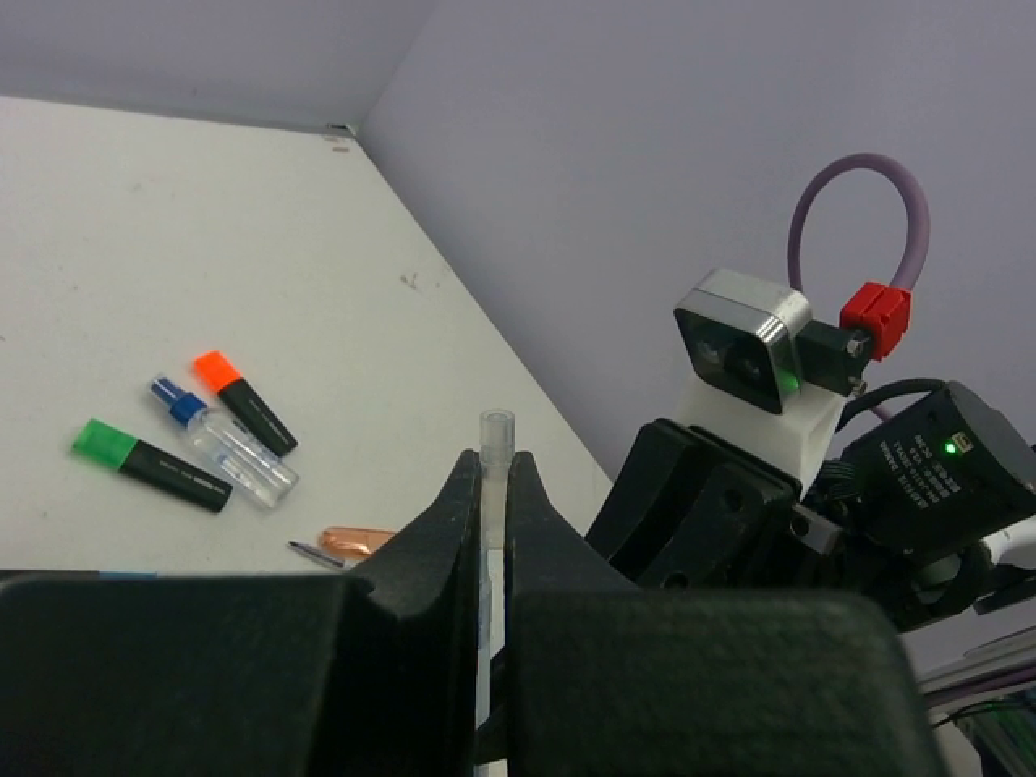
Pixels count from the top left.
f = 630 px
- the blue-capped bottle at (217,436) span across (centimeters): 3
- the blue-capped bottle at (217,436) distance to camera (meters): 0.47
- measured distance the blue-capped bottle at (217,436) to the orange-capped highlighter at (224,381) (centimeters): 6
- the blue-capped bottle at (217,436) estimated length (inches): 5
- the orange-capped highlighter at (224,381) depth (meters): 0.51
